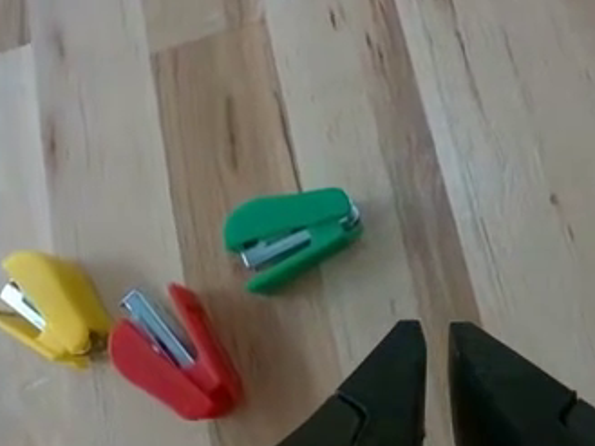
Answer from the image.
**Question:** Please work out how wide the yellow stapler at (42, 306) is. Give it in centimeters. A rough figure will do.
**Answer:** Roughly 4 cm

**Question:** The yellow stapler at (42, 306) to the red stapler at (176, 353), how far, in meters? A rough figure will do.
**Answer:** Roughly 0.04 m

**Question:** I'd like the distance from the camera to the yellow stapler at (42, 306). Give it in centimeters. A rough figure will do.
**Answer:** Roughly 17 cm

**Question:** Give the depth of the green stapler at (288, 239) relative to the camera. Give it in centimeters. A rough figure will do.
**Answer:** Roughly 17 cm

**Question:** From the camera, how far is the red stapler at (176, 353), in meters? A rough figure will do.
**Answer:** Roughly 0.17 m

